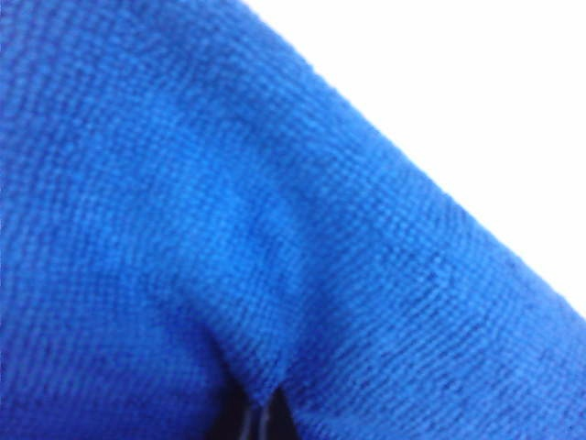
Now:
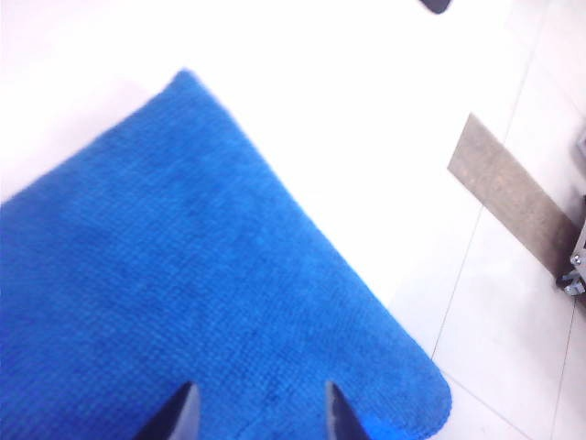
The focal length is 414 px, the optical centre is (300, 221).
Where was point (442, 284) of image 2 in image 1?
out of view
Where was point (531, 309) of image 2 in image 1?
out of view
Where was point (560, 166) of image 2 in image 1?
out of view
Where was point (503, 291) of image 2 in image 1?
out of view
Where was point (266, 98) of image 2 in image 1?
out of view
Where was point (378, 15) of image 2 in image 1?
out of view
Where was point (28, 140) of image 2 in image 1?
out of view
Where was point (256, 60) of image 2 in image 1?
out of view
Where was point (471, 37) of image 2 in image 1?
out of view
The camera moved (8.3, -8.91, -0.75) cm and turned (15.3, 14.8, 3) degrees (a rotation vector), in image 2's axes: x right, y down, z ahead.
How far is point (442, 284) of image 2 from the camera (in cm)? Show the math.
In image 1: out of view, so can't triangulate
Depth by eye ≈ 140.3 cm
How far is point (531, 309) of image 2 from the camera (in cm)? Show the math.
In image 1: out of view, so can't triangulate
Depth by eye ≈ 162.3 cm
